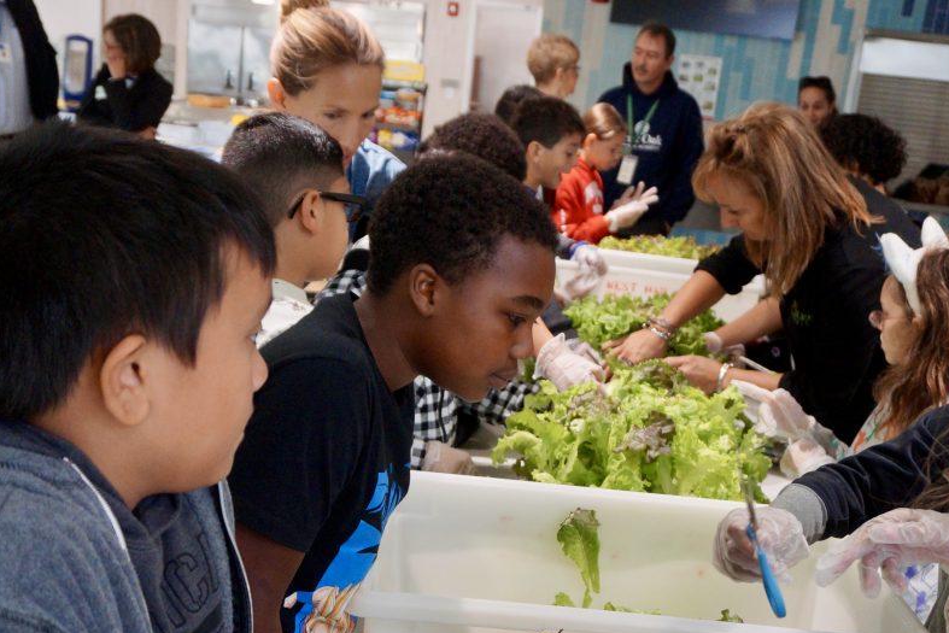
distance from camera to the blue handled scissors: 1.36 m
the white bow headband distance from lens: 1.90 m
viewer distance to the clear plastic glove located at (894, 549): 1.45 m
